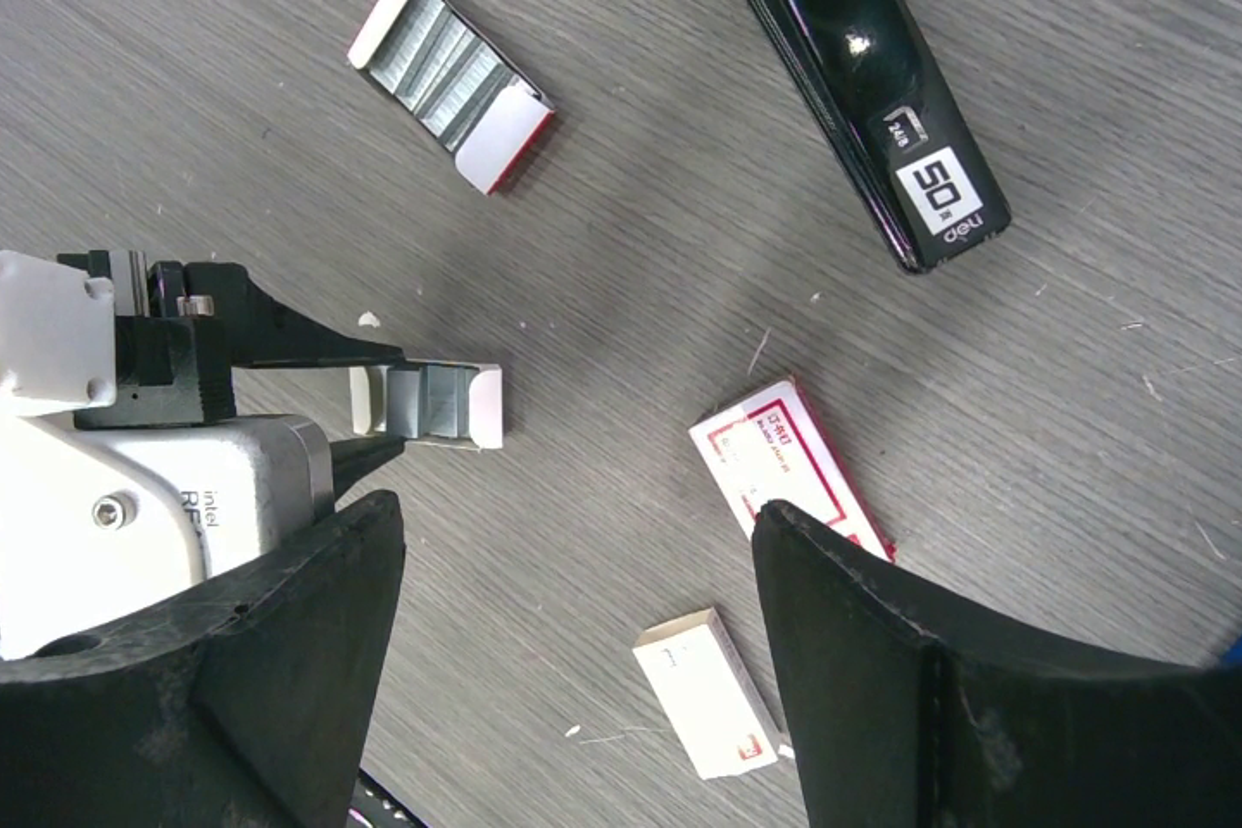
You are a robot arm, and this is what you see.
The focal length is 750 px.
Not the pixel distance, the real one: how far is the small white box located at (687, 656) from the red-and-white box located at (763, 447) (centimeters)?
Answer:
8.0 cm
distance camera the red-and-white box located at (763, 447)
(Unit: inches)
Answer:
9.2 in
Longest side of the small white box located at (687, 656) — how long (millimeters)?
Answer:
57 mm
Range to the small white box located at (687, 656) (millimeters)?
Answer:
258 mm
